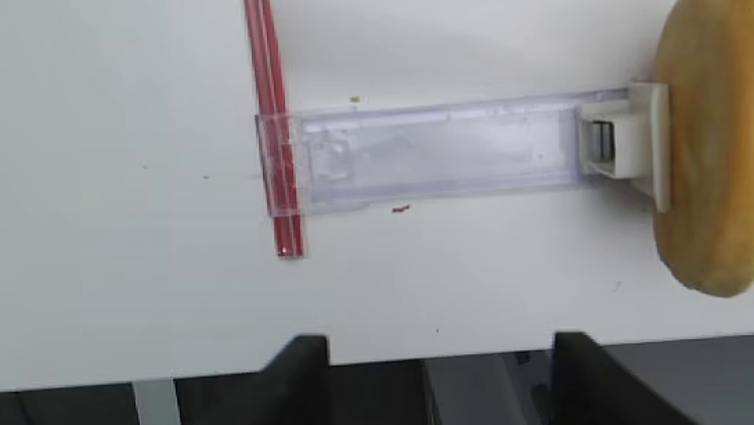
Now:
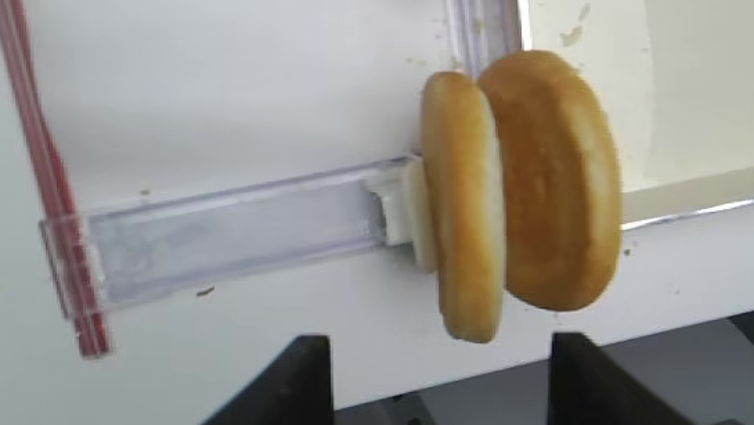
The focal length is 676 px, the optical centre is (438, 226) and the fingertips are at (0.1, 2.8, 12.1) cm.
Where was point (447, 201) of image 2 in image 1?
[716, 126]
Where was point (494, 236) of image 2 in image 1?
out of view
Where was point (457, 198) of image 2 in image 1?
[737, 120]
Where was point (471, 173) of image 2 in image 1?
out of view
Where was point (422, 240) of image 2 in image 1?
[661, 173]
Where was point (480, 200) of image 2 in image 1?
out of view
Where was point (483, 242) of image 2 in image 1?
out of view
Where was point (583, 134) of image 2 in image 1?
out of view
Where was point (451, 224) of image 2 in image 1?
[721, 152]
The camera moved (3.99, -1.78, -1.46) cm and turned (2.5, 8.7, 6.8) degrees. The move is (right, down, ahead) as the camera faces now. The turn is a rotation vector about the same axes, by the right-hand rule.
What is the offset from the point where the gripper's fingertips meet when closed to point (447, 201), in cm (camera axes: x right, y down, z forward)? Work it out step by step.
In image 1: (716, 126)
Lens distortion: small
Without the rotation = (716, 126) rotated by (-2.5, -8.7, -6.8) degrees = (590, 135)
Shift in x = 590 - 447 = 143 px
Pixels from centre = 590 - 438 = 152 px
Depth = (focal length * move right - pixels from centre * move ahead) / shift = (676 * 3.99 - 152 * (-1.46)) / 143 = (2697.24 - (-221.92)) / 143 = 2919.16 / 143 = 20.4 cm
Right of the camera = (x - centre x) * depth / focal length = (447 - 438) * 20.4 / 676 = 0.3 cm
Down from the camera = (y - centre y) * depth / focal length = (201 - 226) * 20.4 / 676 = -0.8 cm
From the fingertips = (right, down, depth) - fingertips = (0.3, -0.8, 20.4) - (0.1, 2.8, 12.1) = (0.2, -3.6, 8.3) cm
Between the fingers? no
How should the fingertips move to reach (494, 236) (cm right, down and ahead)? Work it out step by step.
In image 1: out of view, so can't triangulate
Depth: about 19.4 cm
Right of the camera = (x - centre x) * depth / focal length = (494 - 438) * 19.4 / 676 = 1.6 cm
Down from the camera = (y - centre y) * depth / focal length = (236 - 226) * 19.4 / 676 = 0.3 cm
From the fingertips = (right, down, depth) - fingertips = (1.6, 0.3, 19.4) - (0.1, 2.8, 12.1) = (1.5, -2.5, 7.3) cm
Between the fingers? no
